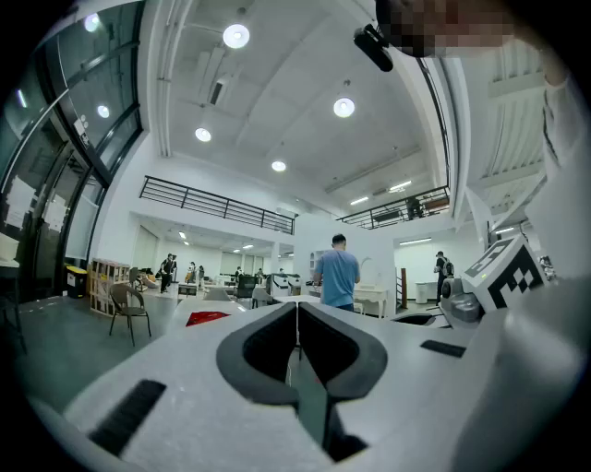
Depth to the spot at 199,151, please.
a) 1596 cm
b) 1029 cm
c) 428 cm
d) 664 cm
c) 428 cm
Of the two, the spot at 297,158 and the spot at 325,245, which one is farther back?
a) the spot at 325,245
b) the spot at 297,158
b) the spot at 297,158
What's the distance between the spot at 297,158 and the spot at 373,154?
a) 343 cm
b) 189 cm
a) 343 cm
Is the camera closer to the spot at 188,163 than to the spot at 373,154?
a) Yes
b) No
a) Yes
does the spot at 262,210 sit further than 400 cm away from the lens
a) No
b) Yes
b) Yes
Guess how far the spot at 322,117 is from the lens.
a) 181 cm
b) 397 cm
b) 397 cm
